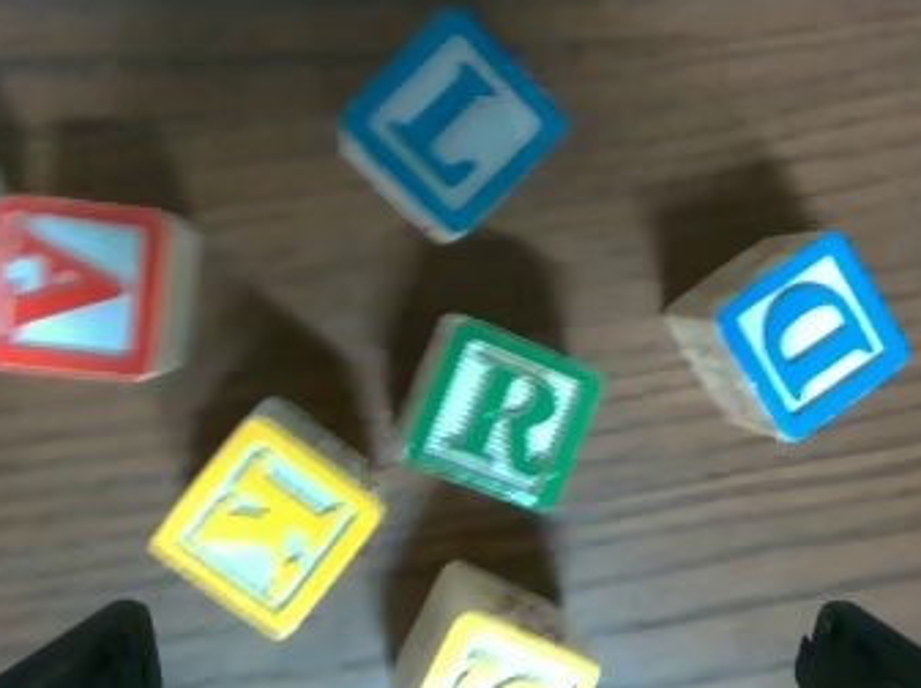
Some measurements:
**How far in the gripper's pointing direction does the yellow-faced cube at pixel (x=269, y=525) lie beyond the fingertips?**
56 mm

**How deep is the green-framed cube at pixel (x=501, y=408) relative to the fingertips, in the gripper's pointing direction?**
69 mm

**Depth of the blue-topped cube at pixel (x=452, y=124) from the viewer?**
157 mm

**left/right distance from the fingertips to the yellow-faced cube at pixel (x=269, y=525)**
35 mm to the left

**Compute the up-down displacement of the blue-topped cube at pixel (x=452, y=124) from the gripper's pointing axis in the gripper's frame.**
37 mm up

